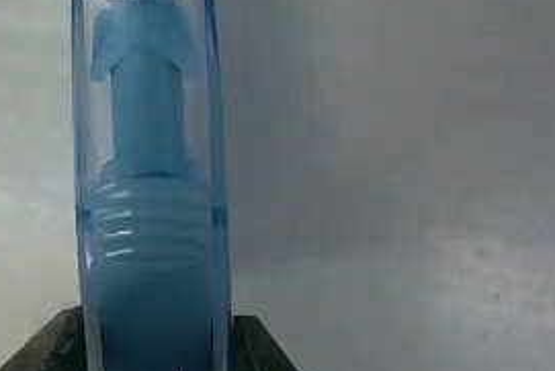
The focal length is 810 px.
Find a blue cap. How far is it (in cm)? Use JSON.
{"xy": [146, 87], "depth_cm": 11.8}
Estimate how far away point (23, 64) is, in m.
0.151
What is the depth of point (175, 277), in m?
0.129
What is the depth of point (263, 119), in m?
0.150
